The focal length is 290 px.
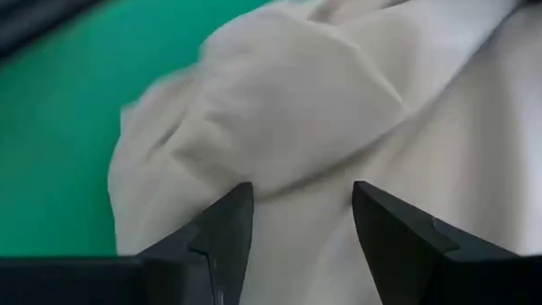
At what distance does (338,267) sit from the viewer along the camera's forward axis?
12.0cm

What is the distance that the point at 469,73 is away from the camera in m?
0.146

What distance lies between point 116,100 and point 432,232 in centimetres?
13.2

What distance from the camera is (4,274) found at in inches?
1.35

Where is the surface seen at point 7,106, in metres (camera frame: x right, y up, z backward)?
(-0.105, 0.018, -0.115)

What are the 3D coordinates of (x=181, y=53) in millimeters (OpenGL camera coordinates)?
(-44, 49, -143)

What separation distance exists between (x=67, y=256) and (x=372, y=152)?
0.136 metres

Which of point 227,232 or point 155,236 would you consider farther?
point 155,236

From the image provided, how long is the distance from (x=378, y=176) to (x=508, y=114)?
8.1 centimetres

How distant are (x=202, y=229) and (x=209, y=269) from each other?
0.039ft

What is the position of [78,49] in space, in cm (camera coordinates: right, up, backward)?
(-8.4, 4.5, -12.6)

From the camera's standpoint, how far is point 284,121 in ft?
0.380

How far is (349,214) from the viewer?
0.121 meters

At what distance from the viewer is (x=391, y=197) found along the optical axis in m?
0.090

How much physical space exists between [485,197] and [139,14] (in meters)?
0.190

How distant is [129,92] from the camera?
0.133 m

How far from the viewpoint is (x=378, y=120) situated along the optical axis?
11.9cm

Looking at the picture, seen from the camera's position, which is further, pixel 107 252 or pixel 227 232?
pixel 107 252

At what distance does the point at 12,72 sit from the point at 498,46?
22.7 centimetres

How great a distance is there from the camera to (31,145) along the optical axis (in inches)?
4.62

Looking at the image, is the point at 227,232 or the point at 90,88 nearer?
the point at 227,232
